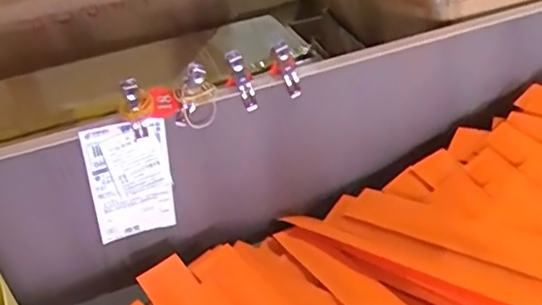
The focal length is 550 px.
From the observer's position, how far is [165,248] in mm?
604

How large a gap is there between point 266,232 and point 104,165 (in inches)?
8.25

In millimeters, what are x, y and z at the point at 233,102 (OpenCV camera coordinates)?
(-35, -48, 527)

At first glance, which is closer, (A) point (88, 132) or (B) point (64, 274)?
(A) point (88, 132)

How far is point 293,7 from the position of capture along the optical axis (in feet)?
6.705

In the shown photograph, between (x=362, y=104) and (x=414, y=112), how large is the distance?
0.074 metres

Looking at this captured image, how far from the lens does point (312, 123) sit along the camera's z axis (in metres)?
0.582

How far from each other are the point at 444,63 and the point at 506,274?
23.3 centimetres

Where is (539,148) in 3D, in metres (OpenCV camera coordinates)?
(0.275, -0.004, 0.566)

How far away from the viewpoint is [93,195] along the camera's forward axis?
527 millimetres

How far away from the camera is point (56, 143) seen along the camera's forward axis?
49.4 centimetres

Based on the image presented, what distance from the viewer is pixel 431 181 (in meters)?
0.597

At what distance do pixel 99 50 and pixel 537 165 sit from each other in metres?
0.759

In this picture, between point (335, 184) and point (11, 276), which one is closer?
point (11, 276)

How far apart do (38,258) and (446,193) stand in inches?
16.53

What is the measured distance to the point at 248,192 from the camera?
0.607 metres

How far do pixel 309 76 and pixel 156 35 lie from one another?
55.2 cm

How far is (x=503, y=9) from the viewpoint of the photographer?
623 millimetres

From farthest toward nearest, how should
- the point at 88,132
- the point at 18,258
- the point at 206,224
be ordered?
1. the point at 206,224
2. the point at 18,258
3. the point at 88,132

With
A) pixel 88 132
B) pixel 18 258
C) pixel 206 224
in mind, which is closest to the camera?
pixel 88 132

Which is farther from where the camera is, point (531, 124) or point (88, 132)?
point (531, 124)

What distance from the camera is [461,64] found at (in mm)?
613

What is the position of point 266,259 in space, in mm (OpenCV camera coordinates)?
(-5, 110, 569)
